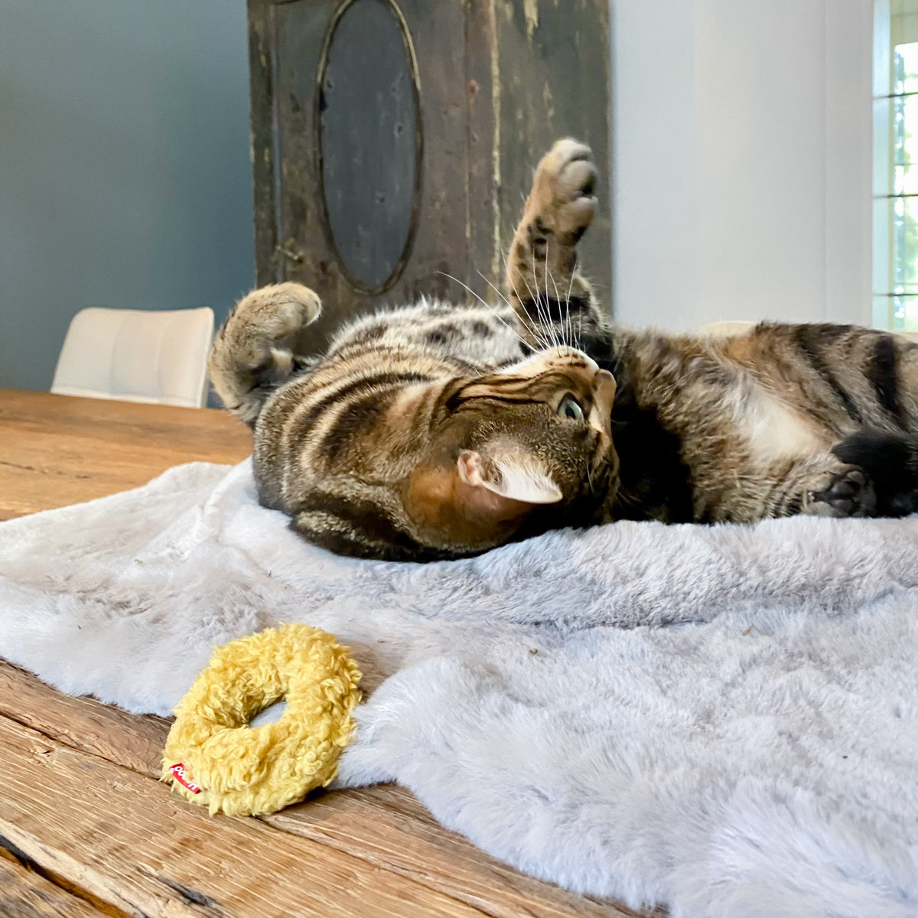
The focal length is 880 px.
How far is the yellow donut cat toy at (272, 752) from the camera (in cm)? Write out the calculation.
Edge pixels: (170, 728), (354, 726)
Real span ≈ 10.8 cm
Span in the image = √((354 - 170)² + (728 - 726)²) = 184 px
Depth = focal length × real span / span in the image = 880 × 10.8 / 184 = 51.7 cm
